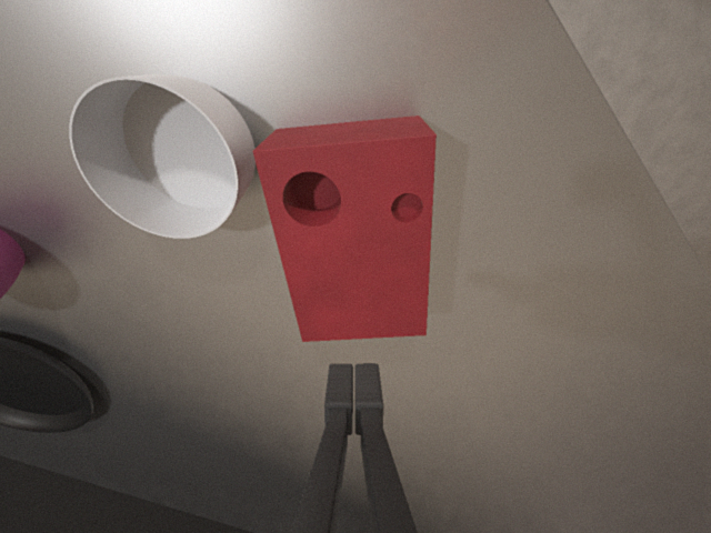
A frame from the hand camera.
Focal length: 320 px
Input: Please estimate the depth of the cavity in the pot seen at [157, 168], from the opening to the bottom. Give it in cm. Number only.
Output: 5.2
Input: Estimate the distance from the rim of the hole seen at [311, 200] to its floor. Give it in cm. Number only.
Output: 3.2
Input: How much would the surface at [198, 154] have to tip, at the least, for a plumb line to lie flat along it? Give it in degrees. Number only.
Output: 90
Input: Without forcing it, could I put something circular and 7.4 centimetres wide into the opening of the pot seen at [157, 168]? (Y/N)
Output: Y
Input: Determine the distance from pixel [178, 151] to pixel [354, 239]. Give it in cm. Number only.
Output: 16.8
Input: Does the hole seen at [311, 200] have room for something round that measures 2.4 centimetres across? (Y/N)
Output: Y
